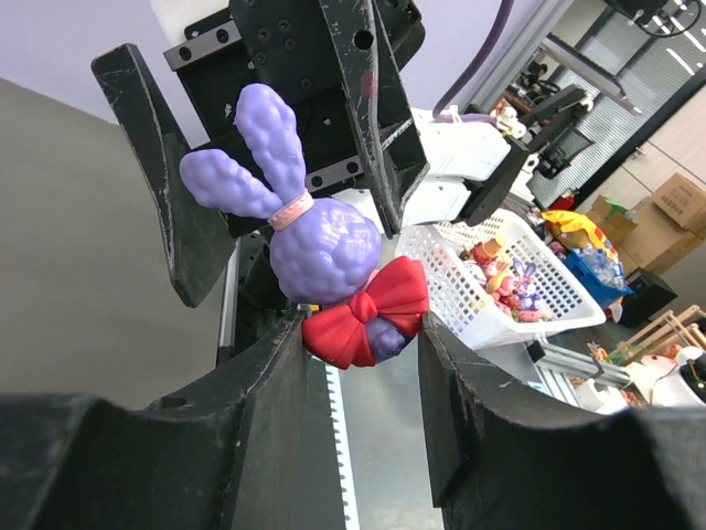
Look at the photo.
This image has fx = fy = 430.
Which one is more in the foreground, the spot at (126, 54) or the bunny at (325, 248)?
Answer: The bunny at (325, 248).
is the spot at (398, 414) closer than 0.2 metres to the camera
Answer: Nope.
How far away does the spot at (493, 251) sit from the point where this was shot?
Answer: 739 millimetres.
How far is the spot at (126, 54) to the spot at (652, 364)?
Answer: 995 millimetres.
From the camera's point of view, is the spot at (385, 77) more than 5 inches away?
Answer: Yep.
